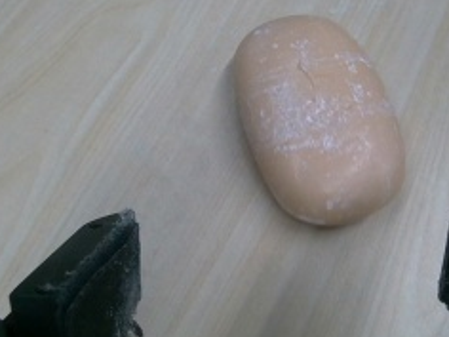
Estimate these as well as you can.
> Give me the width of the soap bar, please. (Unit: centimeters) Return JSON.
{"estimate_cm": 5.6}
